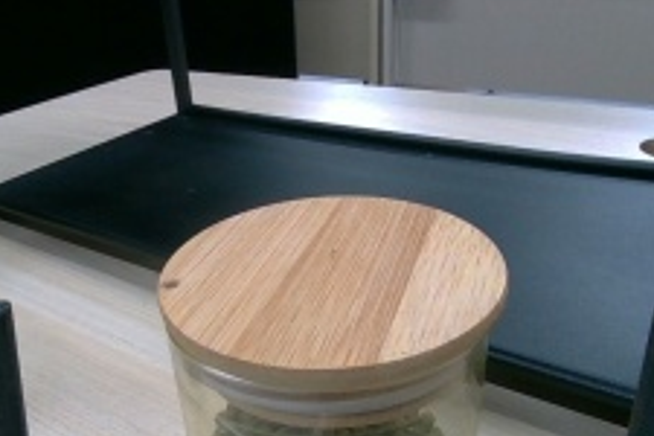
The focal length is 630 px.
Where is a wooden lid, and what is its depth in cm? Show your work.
Position in the image: (329, 295)
Edges: (161, 295), (504, 295)
Size in the image = 504 - 161 = 343 px
Physical size ≈ 6.2 cm
Depth = focal length * physical size / size in the image = 630 * 6.2 / 343 = 11.4 cm
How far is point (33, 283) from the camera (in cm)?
31.9
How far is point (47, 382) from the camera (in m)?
0.246
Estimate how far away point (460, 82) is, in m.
1.989
